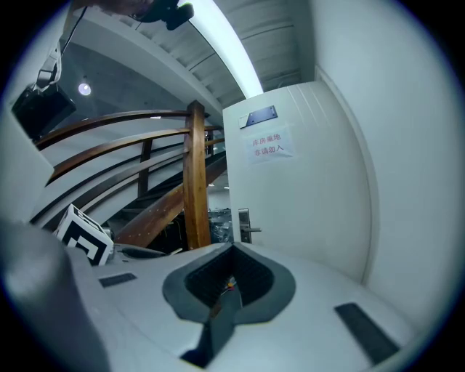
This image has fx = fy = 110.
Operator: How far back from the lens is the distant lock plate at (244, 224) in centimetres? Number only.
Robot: 67.8
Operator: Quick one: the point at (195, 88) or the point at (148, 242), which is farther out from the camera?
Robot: point at (195, 88)
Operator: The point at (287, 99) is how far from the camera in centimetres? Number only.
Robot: 59.0
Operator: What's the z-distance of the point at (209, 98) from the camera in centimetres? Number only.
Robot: 102.7
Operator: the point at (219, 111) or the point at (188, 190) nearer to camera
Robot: point at (188, 190)
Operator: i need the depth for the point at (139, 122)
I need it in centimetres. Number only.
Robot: 141.1
